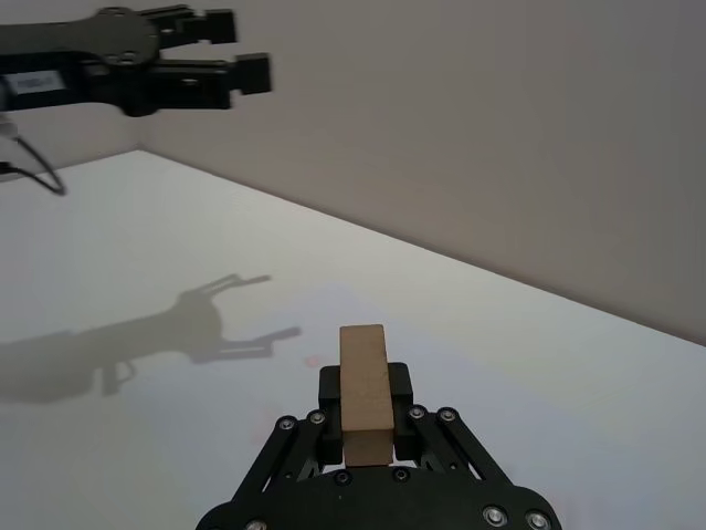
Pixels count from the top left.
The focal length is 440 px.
For this image, determine the depth of the surface at (577, 61). Use centimetres. 33.9 cm
For this image, determine the depth of the surface at (441, 176). Use centimetres. 44.7 cm
For this image, determine the depth of the surface at (660, 200). Use centimetres. 34.6 cm
For this image, determine the depth of the surface at (223, 68). Use centimetres. 22.5 cm
For this image, determine the depth of the surface at (513, 149). Use centimetres. 39.4 cm
For this image, determine the depth of the surface at (294, 467). Use centimetres. 12.1 cm
